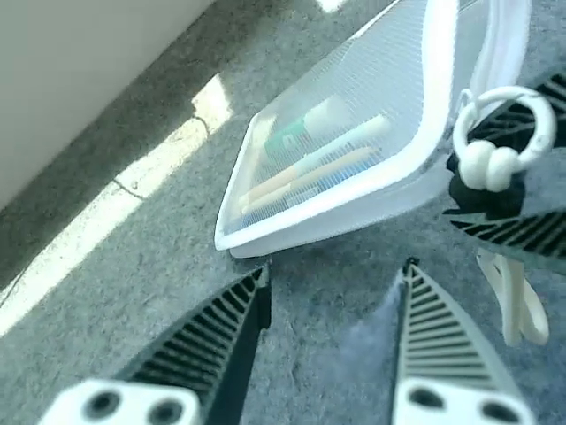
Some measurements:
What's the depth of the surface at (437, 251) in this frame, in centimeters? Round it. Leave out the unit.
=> 25
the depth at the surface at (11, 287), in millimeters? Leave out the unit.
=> 373
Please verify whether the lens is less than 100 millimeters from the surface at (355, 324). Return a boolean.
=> False
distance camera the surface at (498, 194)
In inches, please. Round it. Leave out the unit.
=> 5
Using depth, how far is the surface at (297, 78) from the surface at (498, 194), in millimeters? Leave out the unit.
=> 282
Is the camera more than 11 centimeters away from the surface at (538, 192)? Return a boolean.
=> True
